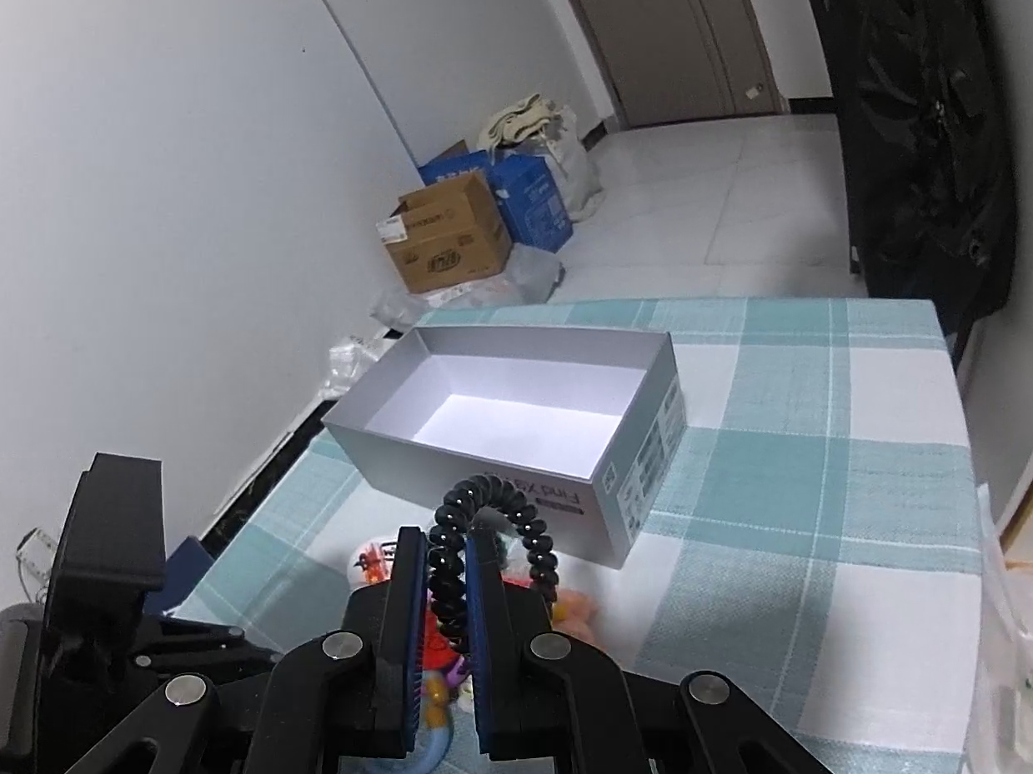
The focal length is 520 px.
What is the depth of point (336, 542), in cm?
31.3
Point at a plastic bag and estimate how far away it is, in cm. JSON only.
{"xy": [532, 273], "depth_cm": 123.9}
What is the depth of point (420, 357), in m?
0.358
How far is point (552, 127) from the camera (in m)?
1.374
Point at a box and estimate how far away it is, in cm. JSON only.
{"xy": [569, 412], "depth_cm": 30.9}
